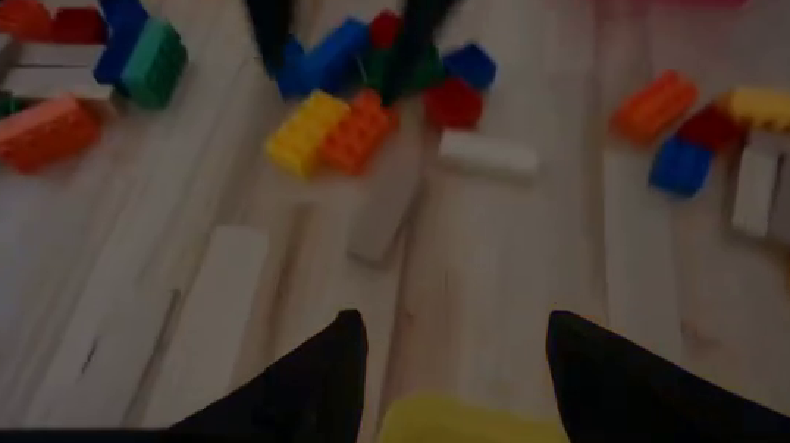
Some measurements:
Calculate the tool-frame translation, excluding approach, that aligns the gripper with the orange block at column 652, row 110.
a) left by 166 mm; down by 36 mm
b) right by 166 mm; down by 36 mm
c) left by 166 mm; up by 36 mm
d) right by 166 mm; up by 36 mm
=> d)
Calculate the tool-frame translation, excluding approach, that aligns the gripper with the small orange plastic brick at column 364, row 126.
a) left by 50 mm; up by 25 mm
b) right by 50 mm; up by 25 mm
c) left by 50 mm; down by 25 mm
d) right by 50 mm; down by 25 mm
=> a)
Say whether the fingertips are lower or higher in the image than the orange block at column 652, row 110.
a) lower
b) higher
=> a)
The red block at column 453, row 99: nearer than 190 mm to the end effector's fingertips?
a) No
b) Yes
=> a)
